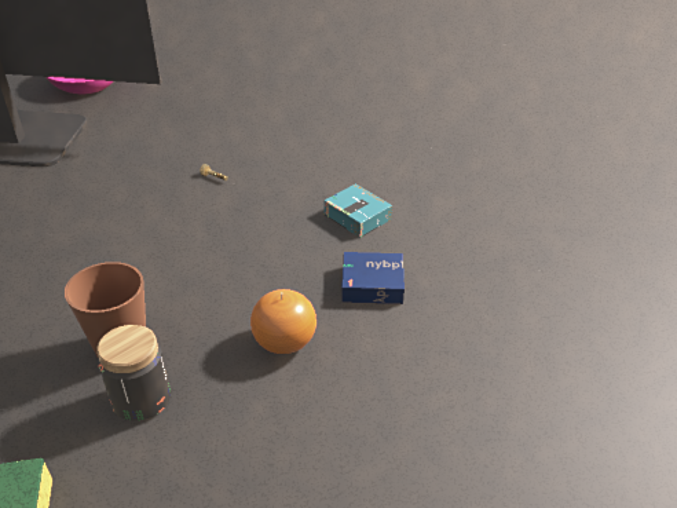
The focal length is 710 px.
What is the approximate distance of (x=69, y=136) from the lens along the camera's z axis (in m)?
1.29

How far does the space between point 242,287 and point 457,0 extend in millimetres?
1212

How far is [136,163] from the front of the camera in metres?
1.25

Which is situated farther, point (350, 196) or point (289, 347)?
point (350, 196)

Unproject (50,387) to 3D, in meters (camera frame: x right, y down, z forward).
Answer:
(-0.343, 0.159, 0.862)

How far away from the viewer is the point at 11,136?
1265 mm

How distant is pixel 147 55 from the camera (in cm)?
117.0

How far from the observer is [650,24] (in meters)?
1.78

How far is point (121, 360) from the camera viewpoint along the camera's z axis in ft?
2.51

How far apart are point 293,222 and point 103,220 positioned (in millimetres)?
291

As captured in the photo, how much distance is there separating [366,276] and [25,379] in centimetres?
44.5

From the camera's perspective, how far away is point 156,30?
1.68m

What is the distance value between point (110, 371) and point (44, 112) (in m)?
0.77

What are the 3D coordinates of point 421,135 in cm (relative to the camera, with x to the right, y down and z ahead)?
(15.6, -22.1, 133.2)

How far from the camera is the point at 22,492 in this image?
0.71 meters
